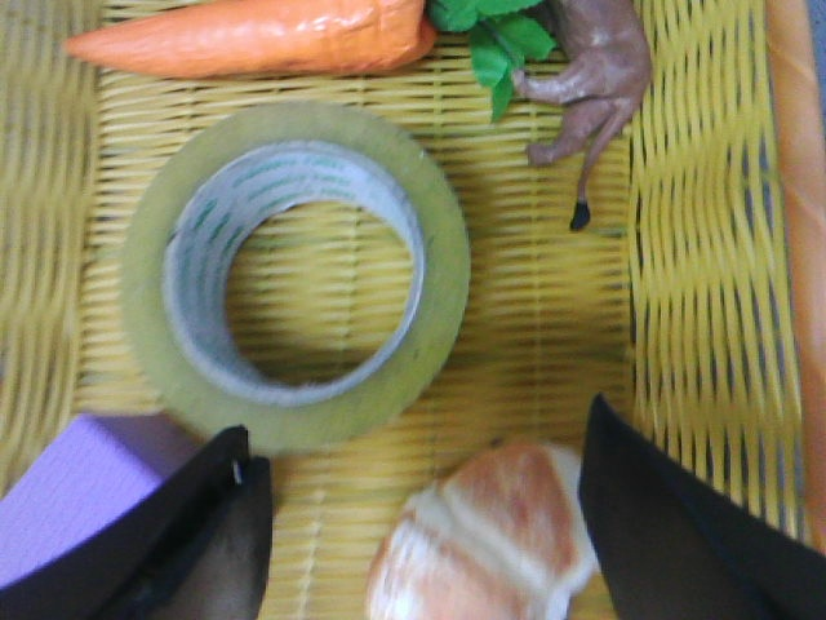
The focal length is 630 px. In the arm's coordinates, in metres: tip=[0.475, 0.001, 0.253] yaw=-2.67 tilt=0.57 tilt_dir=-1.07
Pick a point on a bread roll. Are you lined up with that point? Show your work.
Bread roll: pixel (485, 535)
Going straight down, the gripper lands at: (431, 451)
Offset right in the picture ≈ 0.015 m
Offset up in the picture ≈ -0.022 m
Picture right, in the arm's axes = (cos(yaw), sin(yaw)) = (cos(-2.67), sin(-2.67)) = (-0.891, -0.454)
Picture up, in the arm's axes = (-sin(yaw), cos(yaw)) = (0.454, -0.891)
Move = offset right × picture right + offset up × picture up = 0.015 × (-0.891, -0.454) + (-0.022) × (0.454, -0.891) = (-0.023, 0.013) m
New position = tip + move = (0.475, 0.001) + (-0.023, 0.013) = (0.452, 0.014) m
Distance to move = √((-0.023)² + 0.013²) = 0.026 m
Lined up (within 0.02 m)? 0.026 ≥ 0.02, so no
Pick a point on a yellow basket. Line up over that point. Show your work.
Yellow basket: pixel (697, 257)
Going straight down, the gripper lands at: (431, 451)
Offset right in the picture ≈ 0.093 m
Offset up in the picture ≈ 0.064 m
Picture right, in the arm's axes = (cos(yaw), sin(yaw)) = (cos(-2.67), sin(-2.67)) = (-0.891, -0.454)
Picture up, in the arm's axes = (-sin(yaw), cos(yaw)) = (0.454, -0.891)
Move = offset right × picture right + offset up × picture up = 0.093 × (-0.891, -0.454) + 0.064 × (0.454, -0.891) = (-0.054, -0.099) m
New position = tip + move = (0.475, 0.001) + (-0.054, -0.099) = (0.421, -0.098) m
Distance to move = √((-0.054)² + (-0.099)²) = 0.113 m
Lined up already (within 0.02 m)? 0.113 ≥ 0.02, so no
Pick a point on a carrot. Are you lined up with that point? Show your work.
Carrot: pixel (252, 38)
Going straight down, the gripper lands at: (431, 451)
Offset right in the picture ≈ -0.061 m
Offset up in the picture ≈ 0.151 m
Picture right, in the arm's axes = (cos(yaw), sin(yaw)) = (cos(-2.67), sin(-2.67)) = (-0.891, -0.454)
Picture up, in the arm's axes = (-sin(yaw), cos(yaw)) = (0.454, -0.891)
Move = offset right × picture right + offset up × picture up = -0.061 × (-0.891, -0.454) + 0.151 × (0.454, -0.891) = (0.123, -0.107) m
New position = tip + move = (0.475, 0.001) + (0.123, -0.107) = (0.598, -0.106) m
Distance to move = √(0.123² + (-0.107)²) = 0.163 m
Lined up (within 0.02 m)? 0.163 ≥ 0.02, so no
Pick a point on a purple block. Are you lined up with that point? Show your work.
Purple block: pixel (71, 496)
Going straight down, the gripper lands at: (431, 451)
Offset right in the picture ≈ -0.097 m
Offset up in the picture ≈ -0.008 m
Picture right, in the arm's axes = (cos(yaw), sin(yaw)) = (cos(-2.67), sin(-2.67)) = (-0.891, -0.454)
Picture up, in the arm's axes = (-sin(yaw), cos(yaw)) = (0.454, -0.891)
Move = offset right × picture right + offset up × picture up = -0.097 × (-0.891, -0.454) + (-0.008) × (0.454, -0.891) = (0.083, 0.051) m
New position = tip + move = (0.475, 0.001) + (0.083, 0.051) = (0.558, 0.052) m
Distance to move = √(0.083² + 0.051²) = 0.097 m
Lined up (within 0.02 m)? 0.097 ≥ 0.02, so no
